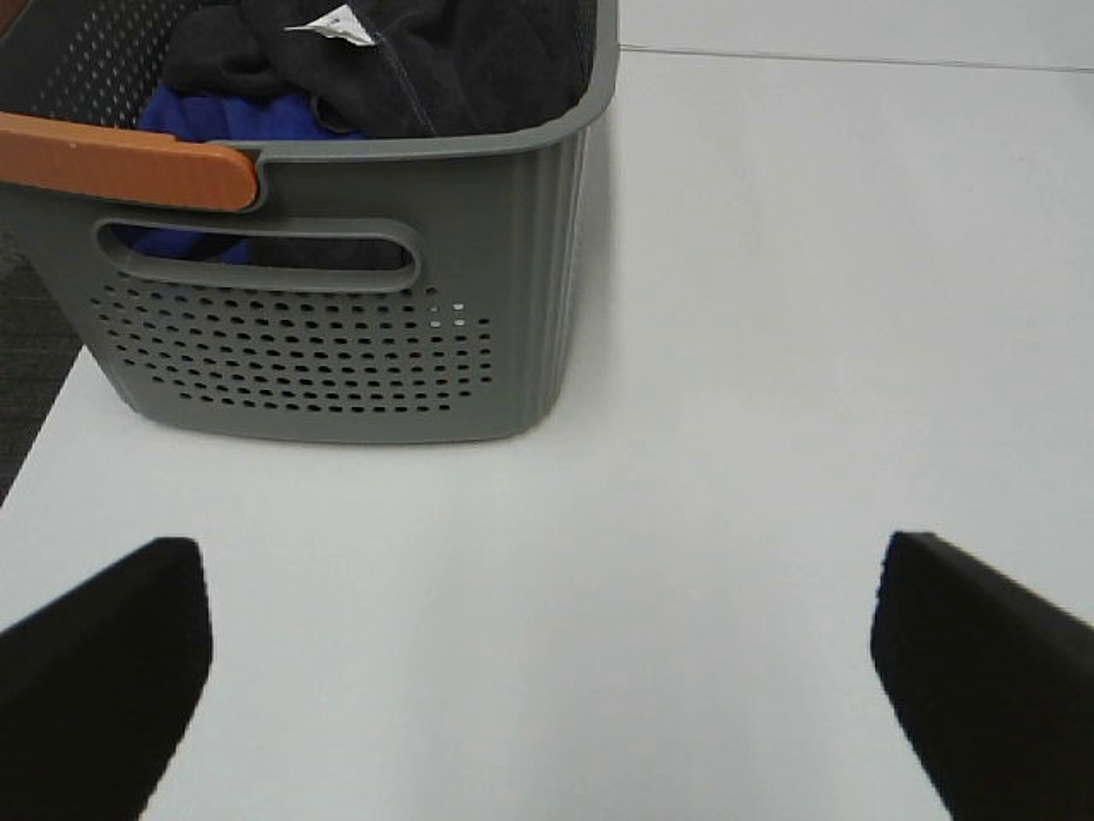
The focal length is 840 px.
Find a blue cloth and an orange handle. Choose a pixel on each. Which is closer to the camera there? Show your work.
Blue cloth: pixel (231, 124), depth ≈ 43.7 cm
Orange handle: pixel (122, 168), depth ≈ 28.0 cm
Comparison: 28.0 < 43.7
Closer: orange handle
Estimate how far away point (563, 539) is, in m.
0.40
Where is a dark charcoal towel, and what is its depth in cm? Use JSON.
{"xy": [448, 60], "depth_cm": 47.4}
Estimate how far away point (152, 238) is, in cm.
42.7
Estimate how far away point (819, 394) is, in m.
0.46
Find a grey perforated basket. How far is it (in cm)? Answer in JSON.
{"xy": [368, 342], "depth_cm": 36.1}
